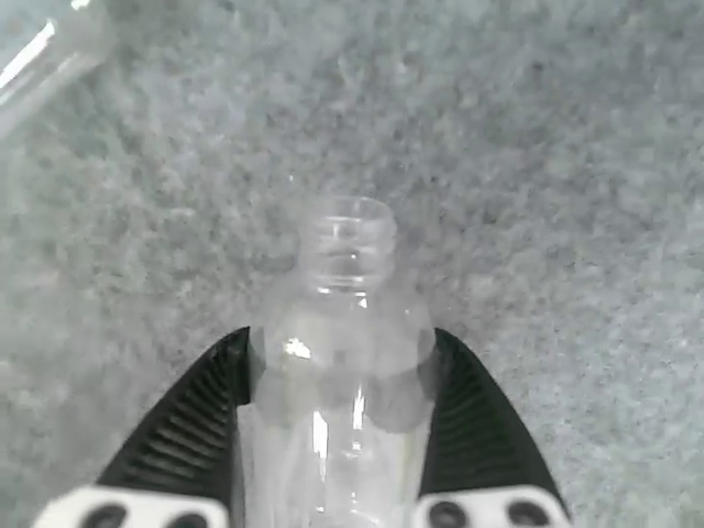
- Please tell me the depth of the point at (331,105) as seen from the camera.
- Looks like 13 cm.
- Estimate the true distance between the point at (681,139) and the point at (87,246).
- Best guess: 16 cm.
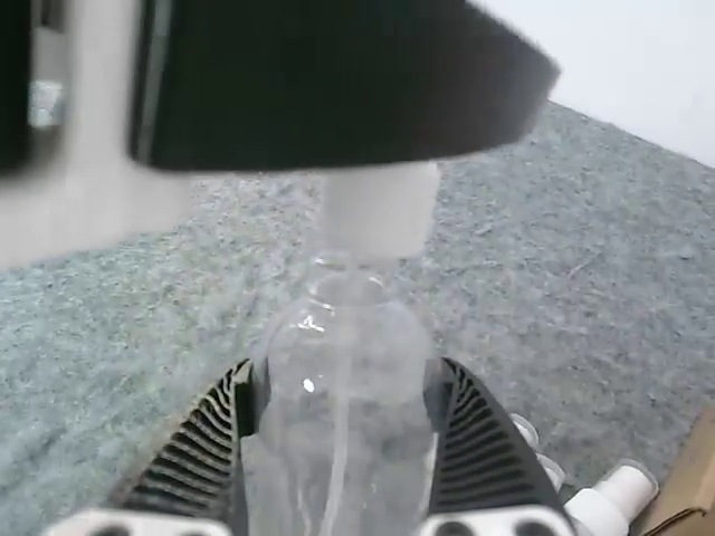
- Please tell me the depth of the point at (36,475) as seen from the camera.
- Looks like 21 cm.
- Estimate the true distance between the point at (651,106) and the point at (521,240).
- Best guess: 19 cm.
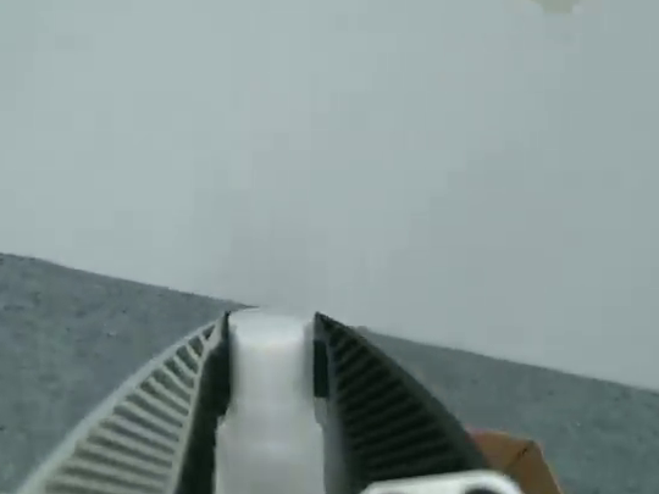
- Please tell me the depth of the point at (581,73) as seen from the camera.
- Looks like 48 cm.
- Estimate the true distance between the point at (436,295) and the point at (192,383).
- Best guess: 56 cm.
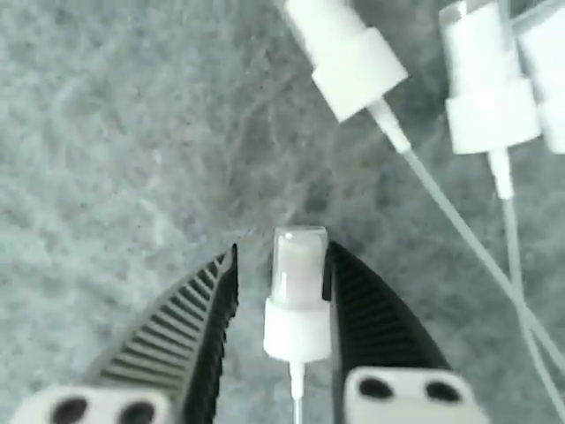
- Please tell me the depth of the point at (502,181) as seen from the camera.
- Looks like 12 cm.
- Estimate the true distance between the point at (438,385) and the point at (531,381).
- Best guess: 10 cm.
